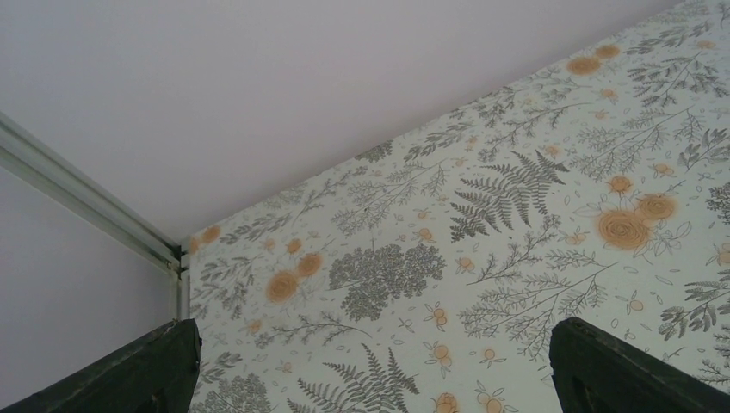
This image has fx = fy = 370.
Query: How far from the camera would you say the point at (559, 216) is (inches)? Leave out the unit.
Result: 15.2
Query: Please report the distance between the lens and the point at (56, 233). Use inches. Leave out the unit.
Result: 15.4
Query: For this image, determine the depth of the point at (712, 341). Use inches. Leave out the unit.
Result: 11.3
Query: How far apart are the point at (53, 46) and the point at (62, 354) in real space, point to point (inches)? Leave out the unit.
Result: 11.3
